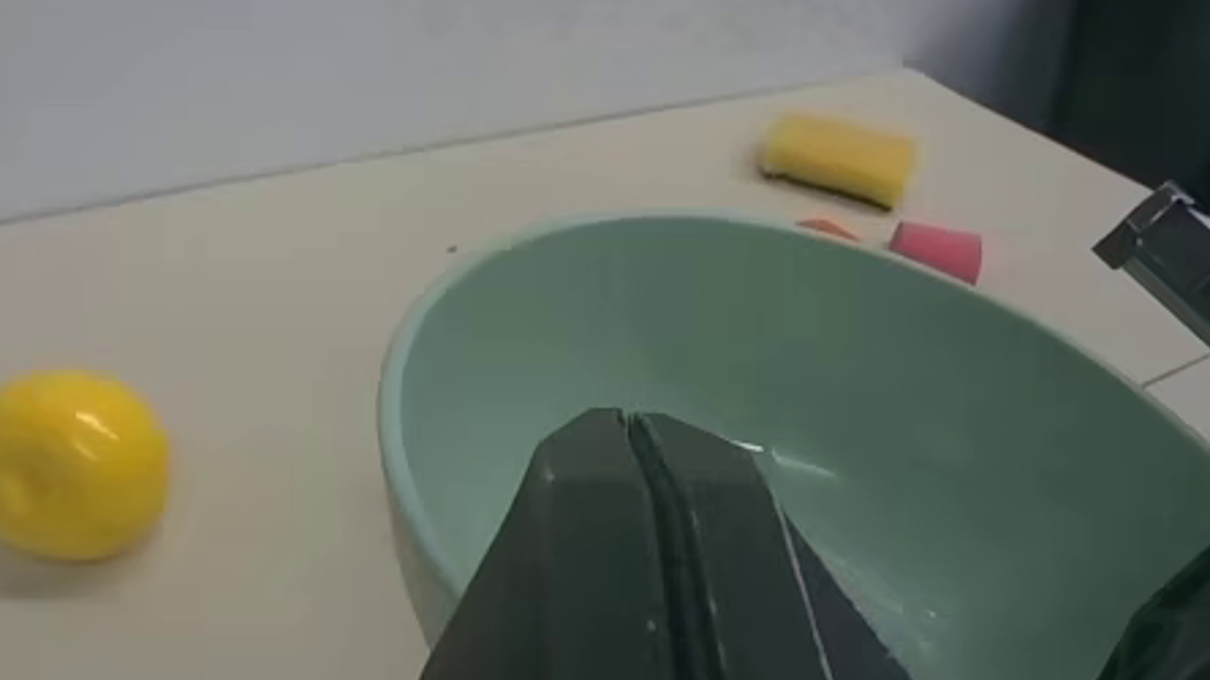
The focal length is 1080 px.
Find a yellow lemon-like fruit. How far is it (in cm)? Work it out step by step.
Location: (61, 450)
Endpoints: (62, 371), (62, 558)
Apparent size = 558 − 371 = 187 px
Real size ≈ 6.0 cm
Distance = focal length × real size ÷ apparent size = 1080 × 6.0 ÷ 187 = 34.7 cm
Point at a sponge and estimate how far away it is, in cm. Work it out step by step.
Location: (841, 156)
Endpoints: (765, 136), (910, 176)
Apparent size = √((910 − 765)² + (176 − 136)²) = 150 px
Real size ≈ 9.4 cm
Distance = focal length × real size ÷ apparent size = 1080 × 9.4 ÷ 150 = 67.7 cm
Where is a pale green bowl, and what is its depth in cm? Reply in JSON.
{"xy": [993, 490], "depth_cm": 21.7}
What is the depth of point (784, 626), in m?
0.07
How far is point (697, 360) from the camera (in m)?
0.23
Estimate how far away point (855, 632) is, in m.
0.07
